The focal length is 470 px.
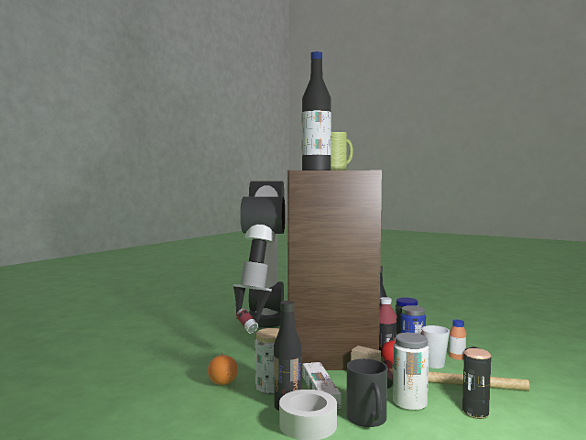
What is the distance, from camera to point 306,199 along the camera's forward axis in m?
1.183

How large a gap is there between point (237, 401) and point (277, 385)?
0.373 feet

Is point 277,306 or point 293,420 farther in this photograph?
point 277,306

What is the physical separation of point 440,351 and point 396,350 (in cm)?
27.0

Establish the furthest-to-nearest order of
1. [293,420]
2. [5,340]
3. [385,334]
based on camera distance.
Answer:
[5,340] > [385,334] > [293,420]

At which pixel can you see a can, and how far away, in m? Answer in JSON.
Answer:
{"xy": [476, 383], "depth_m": 0.965}

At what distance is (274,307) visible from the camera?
1588mm

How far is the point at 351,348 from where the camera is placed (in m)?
1.218

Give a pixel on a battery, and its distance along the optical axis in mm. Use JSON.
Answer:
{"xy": [246, 320], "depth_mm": 1215}

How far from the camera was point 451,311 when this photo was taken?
176.4 centimetres

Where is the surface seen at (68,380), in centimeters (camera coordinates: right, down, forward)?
(-55.6, 39.8, 116.0)

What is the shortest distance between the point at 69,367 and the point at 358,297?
0.787 metres

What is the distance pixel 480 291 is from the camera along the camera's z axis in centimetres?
206.3

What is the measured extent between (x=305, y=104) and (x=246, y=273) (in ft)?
1.511

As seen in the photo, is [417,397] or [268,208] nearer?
[417,397]

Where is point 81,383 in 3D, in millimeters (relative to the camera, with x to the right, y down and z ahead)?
(-515, 399, 1144)

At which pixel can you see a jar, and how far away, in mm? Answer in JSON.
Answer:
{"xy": [410, 371], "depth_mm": 995}

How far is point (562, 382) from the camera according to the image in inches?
45.08

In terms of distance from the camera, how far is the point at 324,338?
1214 mm

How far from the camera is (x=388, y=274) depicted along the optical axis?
2.441 meters

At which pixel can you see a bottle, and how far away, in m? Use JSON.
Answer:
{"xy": [287, 355], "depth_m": 0.991}
